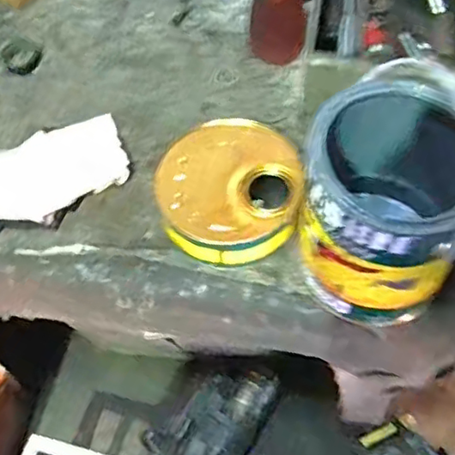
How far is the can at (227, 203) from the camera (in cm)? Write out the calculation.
Edge pixels: (153, 191), (303, 191)
Real size ≈ 17.2 cm
Size in pixels = 303 - 153 = 150 px
Focal length ≈ 590 px
Distance = focal length × real size / size in pixels = 590 × 17.2 / 150 = 67.7 cm
